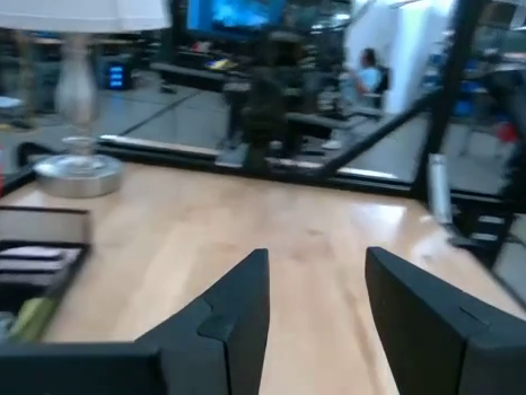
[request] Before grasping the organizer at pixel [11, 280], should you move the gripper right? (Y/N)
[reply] N
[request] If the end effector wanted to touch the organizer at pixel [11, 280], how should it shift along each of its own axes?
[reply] left by 25.9cm, down by 13.1cm and forward by 18.8cm
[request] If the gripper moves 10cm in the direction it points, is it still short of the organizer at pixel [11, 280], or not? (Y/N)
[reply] Y
